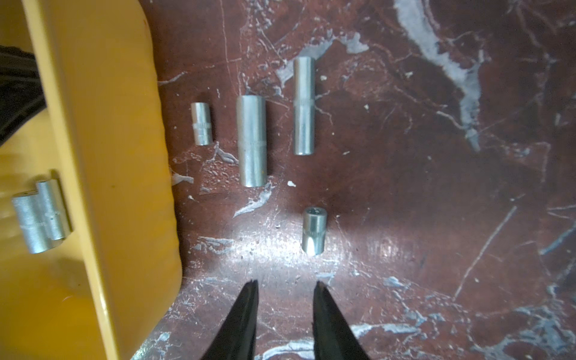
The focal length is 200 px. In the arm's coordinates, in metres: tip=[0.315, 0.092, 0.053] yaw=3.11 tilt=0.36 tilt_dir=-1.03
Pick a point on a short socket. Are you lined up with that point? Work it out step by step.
Short socket: at (315, 214)
Spot straight below the gripper: (297, 246)
Error right in the picture ≈ 0.011 m
Error up in the picture ≈ 0.026 m
Picture right, in the arm's axes = (cos(yaw), sin(yaw)) = (cos(3.11), sin(3.11)) = (-1.000, 0.032)
Picture up, in the arm's axes = (-sin(yaw), cos(yaw)) = (-0.032, -1.000)
Move = error right × picture right + error up × picture up = 0.011 × (-1.000, 0.032) + 0.026 × (-0.032, -1.000) = (-0.012, -0.026) m
Goal = tip + move = (0.315, 0.092) + (-0.012, -0.026) = (0.303, 0.066) m
Length of the move = √((-0.012)² + (-0.026)²) = 0.029 m
Lined up (within 0.02 m)? 0.029 ≥ 0.02, so no
